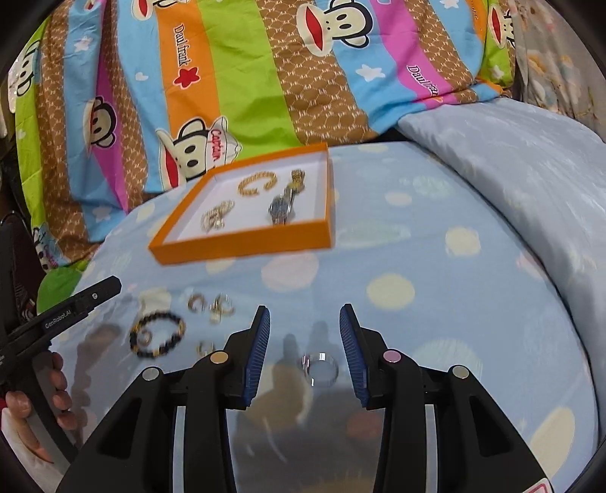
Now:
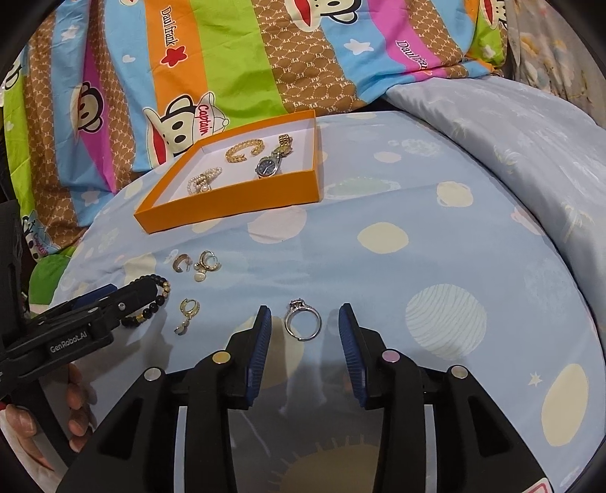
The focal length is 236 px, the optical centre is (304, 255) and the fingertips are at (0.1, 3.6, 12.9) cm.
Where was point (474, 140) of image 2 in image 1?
[483, 180]
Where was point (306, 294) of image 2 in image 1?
[320, 346]
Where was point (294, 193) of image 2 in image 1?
[306, 239]
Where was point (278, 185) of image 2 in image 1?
[291, 232]
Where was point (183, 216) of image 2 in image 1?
[197, 253]
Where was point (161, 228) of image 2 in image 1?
[175, 262]
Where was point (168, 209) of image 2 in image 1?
[182, 246]
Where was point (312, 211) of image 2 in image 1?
[324, 260]
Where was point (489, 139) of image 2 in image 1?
[498, 180]
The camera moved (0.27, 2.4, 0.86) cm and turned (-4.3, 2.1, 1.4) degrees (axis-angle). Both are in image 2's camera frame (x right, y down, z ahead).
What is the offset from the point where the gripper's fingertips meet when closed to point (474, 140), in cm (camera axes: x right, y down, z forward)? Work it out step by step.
In image 1: (483, 180)
Lens distortion: too large to triangulate
Depth ~ 18.5 cm
Right of the camera ~ 18.5 cm
Down from the camera ~ -12.5 cm
From the fingertips = (right, down, depth) - fingertips = (18.5, -12.5, 18.5) - (0.1, 3.6, 12.9) = (18.4, -16.1, 5.6) cm
Would the fingertips close on that exact spot? no
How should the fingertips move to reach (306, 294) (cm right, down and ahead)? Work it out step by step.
In image 1: (320, 346)
Lens distortion: too large to triangulate
Depth ~ 14.1 cm
Right of the camera = (x - centre x) * depth / focal length = (306 - 304) * 14.1 / 236 = 0.1 cm
Down from the camera = (y - centre y) * depth / focal length = (294 - 255) * 14.1 / 236 = 2.3 cm
From the fingertips = (right, down, depth) - fingertips = (0.1, 2.3, 14.1) - (0.1, 3.6, 12.9) = (0.0, -1.3, 1.2) cm
Would the fingertips close on that exact spot? maybe
